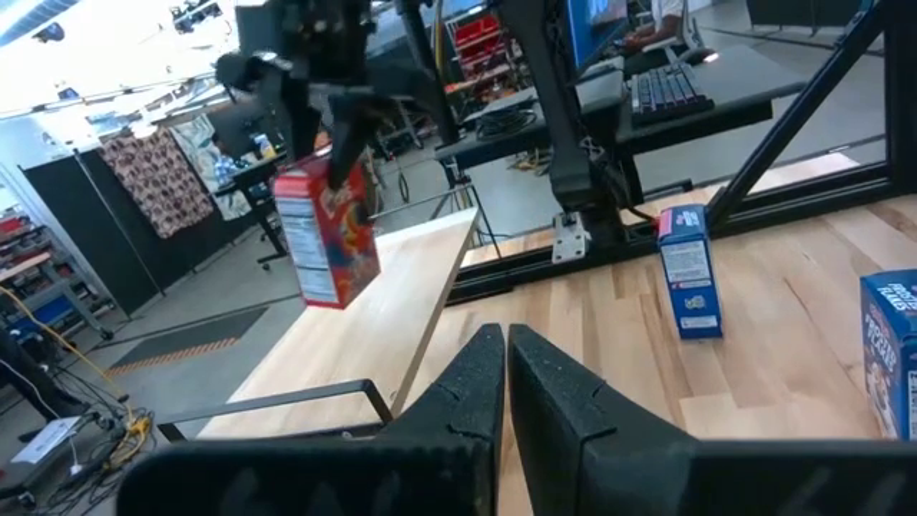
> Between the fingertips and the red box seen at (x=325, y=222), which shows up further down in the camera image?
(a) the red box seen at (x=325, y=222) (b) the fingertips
(b)
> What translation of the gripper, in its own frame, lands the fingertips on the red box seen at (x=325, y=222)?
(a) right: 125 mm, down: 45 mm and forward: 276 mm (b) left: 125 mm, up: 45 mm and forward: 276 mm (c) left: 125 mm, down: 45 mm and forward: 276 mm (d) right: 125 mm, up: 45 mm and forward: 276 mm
(c)
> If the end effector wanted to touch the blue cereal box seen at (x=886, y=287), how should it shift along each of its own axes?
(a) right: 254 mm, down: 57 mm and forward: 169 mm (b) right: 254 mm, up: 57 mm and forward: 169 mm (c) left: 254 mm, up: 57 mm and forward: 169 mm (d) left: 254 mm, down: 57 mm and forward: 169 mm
(a)
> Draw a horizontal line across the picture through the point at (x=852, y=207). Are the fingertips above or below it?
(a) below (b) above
(a)
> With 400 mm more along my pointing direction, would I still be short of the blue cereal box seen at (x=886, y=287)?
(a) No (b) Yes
(a)
